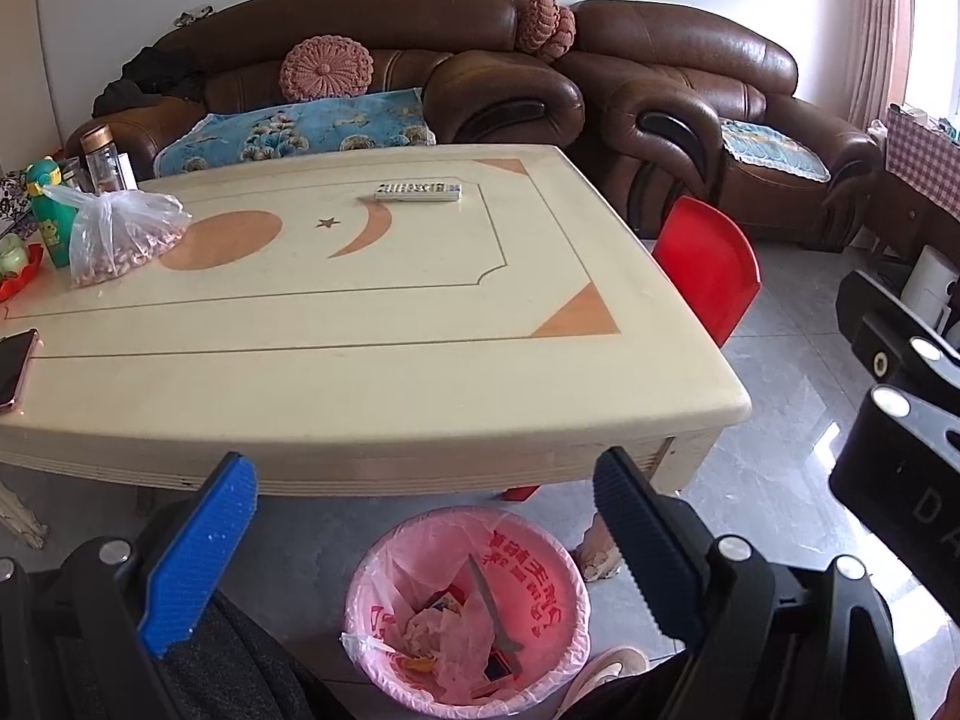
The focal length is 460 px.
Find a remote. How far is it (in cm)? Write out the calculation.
Location: (392, 189)
Endpoints: (375, 191), (461, 191)
Span in pixels = 461 - 375 = 86 px
Actual span ≈ 14.1 cm
Depth = focal length · actual span / span in pixels = 460 · 14.1 / 86 = 75.4 cm
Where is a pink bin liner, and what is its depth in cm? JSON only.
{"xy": [539, 590], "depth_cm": 51.6}
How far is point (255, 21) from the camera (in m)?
1.572
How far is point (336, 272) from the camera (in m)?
0.580
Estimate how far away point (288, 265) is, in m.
0.598
